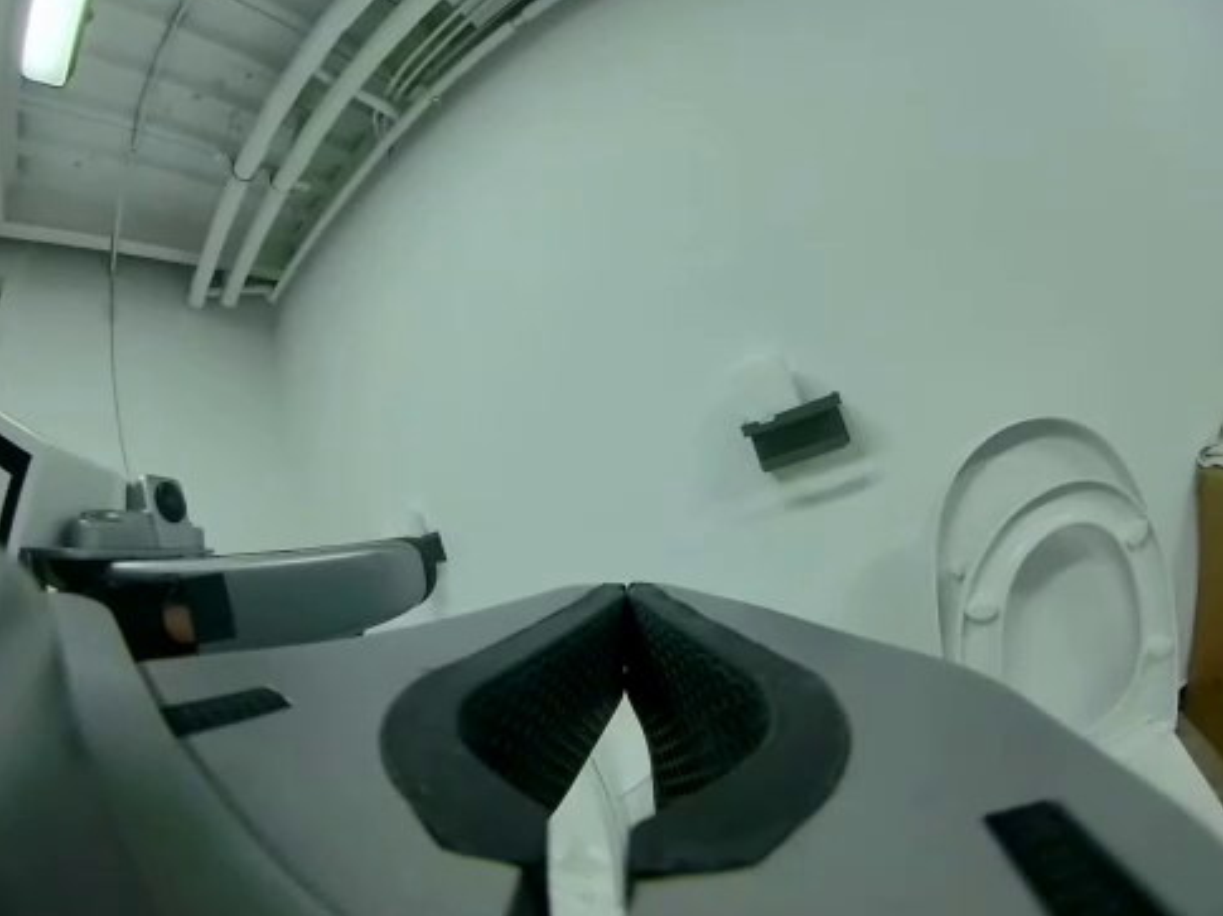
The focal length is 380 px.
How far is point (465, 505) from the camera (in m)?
1.049
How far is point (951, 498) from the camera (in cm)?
43.1
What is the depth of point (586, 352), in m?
0.869
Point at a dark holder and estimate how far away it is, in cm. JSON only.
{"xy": [805, 432], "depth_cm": 66.3}
